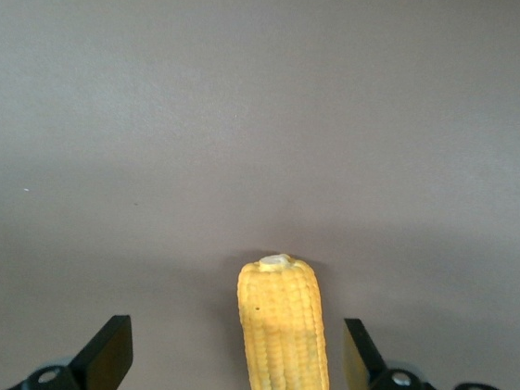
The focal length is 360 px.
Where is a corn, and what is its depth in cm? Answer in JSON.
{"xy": [278, 287], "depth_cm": 19.9}
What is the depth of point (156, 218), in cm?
24.5
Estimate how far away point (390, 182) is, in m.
0.23
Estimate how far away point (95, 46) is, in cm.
23.9
